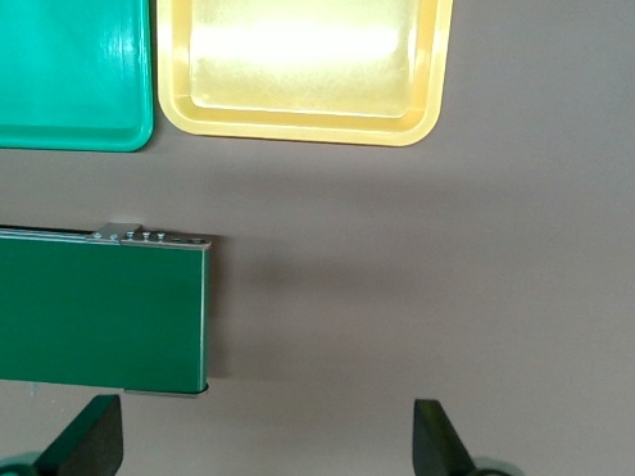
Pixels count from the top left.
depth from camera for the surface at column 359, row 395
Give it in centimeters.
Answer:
57.6 cm.
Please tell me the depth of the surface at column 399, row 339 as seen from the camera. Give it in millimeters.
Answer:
558 mm.
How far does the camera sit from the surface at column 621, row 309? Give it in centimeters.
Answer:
55.2 cm.
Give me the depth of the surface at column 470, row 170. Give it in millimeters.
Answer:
510 mm.
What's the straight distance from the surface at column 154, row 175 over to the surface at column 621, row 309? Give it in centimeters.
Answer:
52.5 cm.
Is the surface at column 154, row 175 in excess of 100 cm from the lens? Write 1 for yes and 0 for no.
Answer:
0
